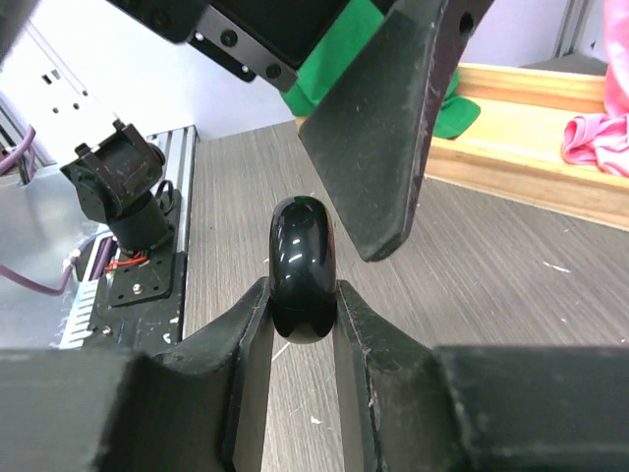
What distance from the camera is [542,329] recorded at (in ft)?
1.073

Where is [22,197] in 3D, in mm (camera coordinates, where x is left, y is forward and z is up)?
(476, 632, 72)

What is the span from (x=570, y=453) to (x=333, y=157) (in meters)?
0.108

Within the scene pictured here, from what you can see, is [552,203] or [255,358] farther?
[552,203]

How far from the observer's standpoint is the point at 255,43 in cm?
13.6

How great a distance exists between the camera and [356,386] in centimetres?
6.5

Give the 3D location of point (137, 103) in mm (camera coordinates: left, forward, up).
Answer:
(302, 673, 240)

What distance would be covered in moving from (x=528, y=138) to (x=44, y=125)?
565 mm

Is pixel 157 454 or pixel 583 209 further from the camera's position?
pixel 583 209

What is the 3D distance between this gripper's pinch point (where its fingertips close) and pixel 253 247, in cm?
31.6

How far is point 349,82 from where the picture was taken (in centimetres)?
13.3

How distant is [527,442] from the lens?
2.9cm

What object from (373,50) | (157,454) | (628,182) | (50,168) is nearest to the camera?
(157,454)

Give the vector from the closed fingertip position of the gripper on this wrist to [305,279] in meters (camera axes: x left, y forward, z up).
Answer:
(-0.001, -0.037, 0.006)

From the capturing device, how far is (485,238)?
1.344 ft

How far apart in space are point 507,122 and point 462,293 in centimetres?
32.1

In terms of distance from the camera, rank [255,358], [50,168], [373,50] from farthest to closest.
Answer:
[50,168] → [373,50] → [255,358]

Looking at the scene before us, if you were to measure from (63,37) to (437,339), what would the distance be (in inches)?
26.61

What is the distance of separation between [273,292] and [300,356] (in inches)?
9.72

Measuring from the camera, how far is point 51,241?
1.750ft

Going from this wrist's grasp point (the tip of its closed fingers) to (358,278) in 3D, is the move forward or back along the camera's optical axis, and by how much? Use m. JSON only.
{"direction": "forward", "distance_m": 0.249}

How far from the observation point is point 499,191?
1.466 feet

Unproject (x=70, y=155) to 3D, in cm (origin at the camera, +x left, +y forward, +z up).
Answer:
(22.7, 36.3, 8.0)

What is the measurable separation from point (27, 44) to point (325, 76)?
32.3cm

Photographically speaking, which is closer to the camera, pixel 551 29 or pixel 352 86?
pixel 352 86

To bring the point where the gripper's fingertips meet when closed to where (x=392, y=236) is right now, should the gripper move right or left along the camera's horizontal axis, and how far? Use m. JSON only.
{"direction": "right", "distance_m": 0.023}

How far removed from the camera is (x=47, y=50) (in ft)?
1.136
